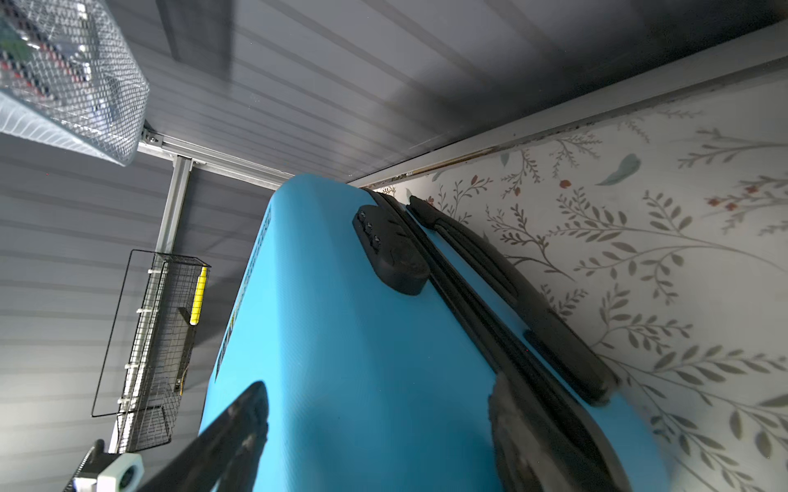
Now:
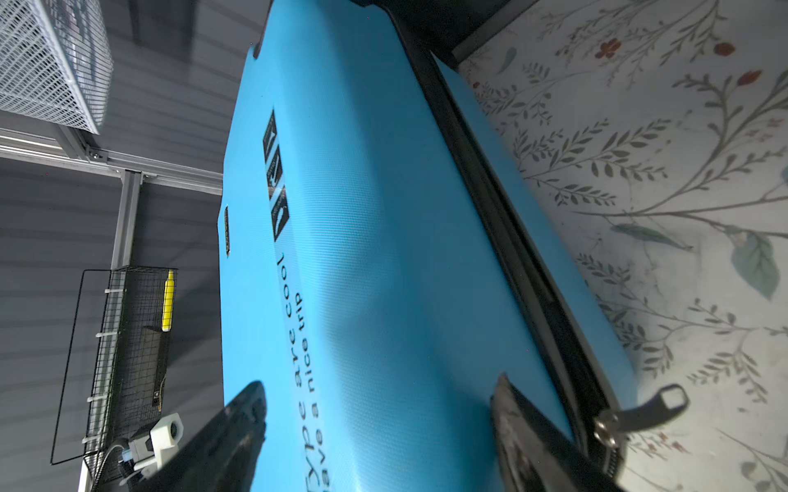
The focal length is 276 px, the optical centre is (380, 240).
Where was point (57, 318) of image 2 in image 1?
[107, 288]
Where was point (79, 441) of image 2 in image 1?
[116, 400]
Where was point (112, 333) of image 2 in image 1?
[151, 311]
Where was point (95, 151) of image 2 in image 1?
[152, 134]
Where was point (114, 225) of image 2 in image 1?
[162, 207]
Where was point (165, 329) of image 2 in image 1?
[193, 321]
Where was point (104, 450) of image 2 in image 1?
[135, 411]
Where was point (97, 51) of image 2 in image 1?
[121, 86]
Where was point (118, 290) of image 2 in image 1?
[160, 272]
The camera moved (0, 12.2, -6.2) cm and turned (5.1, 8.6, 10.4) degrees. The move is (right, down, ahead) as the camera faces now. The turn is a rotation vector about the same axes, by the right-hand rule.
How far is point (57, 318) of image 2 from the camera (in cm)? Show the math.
Same point in image 1: (107, 288)
Lens distortion: small
Without the rotation = (107, 288) rotated by (-5.1, -8.6, -10.4) degrees = (19, 390)
Shift in y = 390 − 318 = 72 px
Pixels from centre = 390 − 240 = 150 px
Depth = (focal length × move down − pixels from centre × move ahead) ÷ shift = (276 × 12.2 − 150 × (-6.2)) ÷ 72 = (3367.2 − (-930)) ÷ 72 = 4297.2 ÷ 72 = 59.7 cm
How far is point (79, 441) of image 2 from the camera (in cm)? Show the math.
Same point in image 1: (116, 400)
Lens distortion: small, but non-square pixels can throw off triangulation
Estimated depth ≈ 57.8 cm
